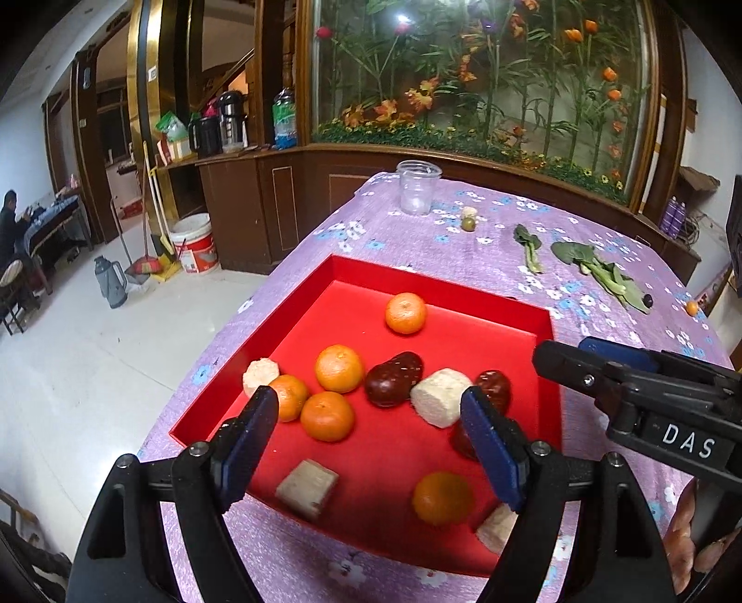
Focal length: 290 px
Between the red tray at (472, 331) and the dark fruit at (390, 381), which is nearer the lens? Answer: the dark fruit
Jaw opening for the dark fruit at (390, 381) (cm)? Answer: 3.0 centimetres
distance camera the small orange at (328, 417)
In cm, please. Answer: 16.7 centimetres
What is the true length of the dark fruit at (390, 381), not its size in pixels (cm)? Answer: 4.6 centimetres
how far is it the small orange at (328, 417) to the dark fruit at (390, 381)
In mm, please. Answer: 48 millimetres
